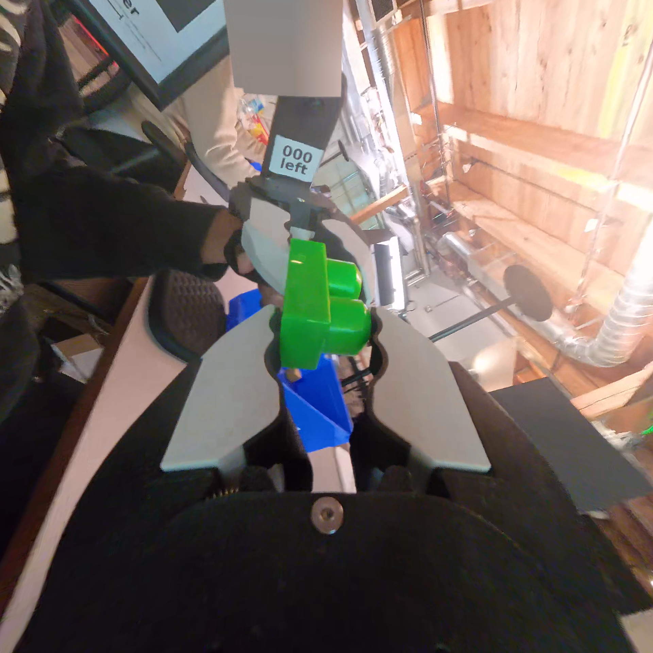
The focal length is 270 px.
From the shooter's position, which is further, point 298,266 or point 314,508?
point 298,266

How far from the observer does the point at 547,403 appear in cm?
69.3

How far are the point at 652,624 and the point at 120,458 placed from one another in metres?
6.021

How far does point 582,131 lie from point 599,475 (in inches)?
134.55

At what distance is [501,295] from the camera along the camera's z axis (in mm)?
3770

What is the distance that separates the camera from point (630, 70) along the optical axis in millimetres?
2021

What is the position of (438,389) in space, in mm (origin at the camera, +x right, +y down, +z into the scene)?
(33, 19, 81)

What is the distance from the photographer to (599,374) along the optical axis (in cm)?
357.2

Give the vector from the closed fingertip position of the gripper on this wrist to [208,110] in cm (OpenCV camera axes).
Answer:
(-33.1, -60.0, 62.6)

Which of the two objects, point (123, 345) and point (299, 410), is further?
point (299, 410)

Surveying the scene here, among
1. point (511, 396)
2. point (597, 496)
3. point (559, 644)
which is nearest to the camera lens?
point (559, 644)

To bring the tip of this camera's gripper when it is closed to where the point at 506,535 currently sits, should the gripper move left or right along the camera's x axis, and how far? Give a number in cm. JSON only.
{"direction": "right", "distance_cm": 3.3}

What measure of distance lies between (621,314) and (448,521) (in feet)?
9.989

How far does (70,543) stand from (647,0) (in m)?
3.470

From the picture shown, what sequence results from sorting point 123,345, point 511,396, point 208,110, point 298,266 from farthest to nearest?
point 208,110, point 511,396, point 123,345, point 298,266

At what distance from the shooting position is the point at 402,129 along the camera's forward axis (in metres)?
4.353

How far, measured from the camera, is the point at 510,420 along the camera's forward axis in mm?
73

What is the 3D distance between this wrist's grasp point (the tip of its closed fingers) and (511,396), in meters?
0.779

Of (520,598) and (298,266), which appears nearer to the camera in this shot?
(520,598)

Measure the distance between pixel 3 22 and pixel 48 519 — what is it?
12.31 inches

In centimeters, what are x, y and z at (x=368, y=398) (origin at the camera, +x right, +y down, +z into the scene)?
(1.2, 2.1, 7.8)

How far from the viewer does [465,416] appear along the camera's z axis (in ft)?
0.241

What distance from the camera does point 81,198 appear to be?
0.252 meters

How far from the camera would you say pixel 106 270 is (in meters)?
0.282

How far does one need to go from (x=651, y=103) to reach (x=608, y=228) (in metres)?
1.112

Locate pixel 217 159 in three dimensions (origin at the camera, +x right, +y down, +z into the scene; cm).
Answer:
(-33.4, -51.3, 84.3)

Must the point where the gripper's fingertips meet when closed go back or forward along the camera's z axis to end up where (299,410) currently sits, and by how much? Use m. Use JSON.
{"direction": "forward", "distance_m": 0.269}
